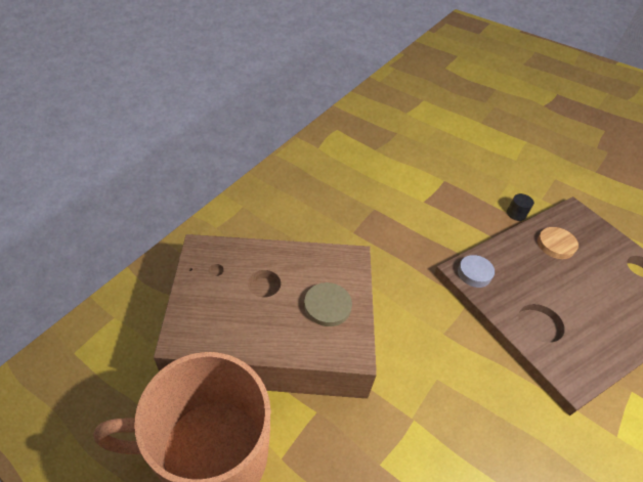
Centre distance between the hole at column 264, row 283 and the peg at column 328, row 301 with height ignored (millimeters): 64
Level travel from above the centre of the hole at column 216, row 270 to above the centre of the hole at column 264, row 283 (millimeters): 49
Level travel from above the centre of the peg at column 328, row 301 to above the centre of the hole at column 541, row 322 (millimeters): 213
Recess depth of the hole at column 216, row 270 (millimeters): 6
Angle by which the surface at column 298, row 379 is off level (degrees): 90
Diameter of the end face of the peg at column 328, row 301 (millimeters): 43
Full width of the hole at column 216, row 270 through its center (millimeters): 15
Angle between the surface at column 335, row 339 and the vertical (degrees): 90
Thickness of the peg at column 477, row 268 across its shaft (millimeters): 35
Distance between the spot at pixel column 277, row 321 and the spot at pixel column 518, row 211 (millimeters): 332
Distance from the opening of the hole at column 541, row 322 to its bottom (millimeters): 11
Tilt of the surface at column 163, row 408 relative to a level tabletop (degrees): 88
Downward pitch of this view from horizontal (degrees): 50
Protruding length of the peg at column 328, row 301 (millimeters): 7
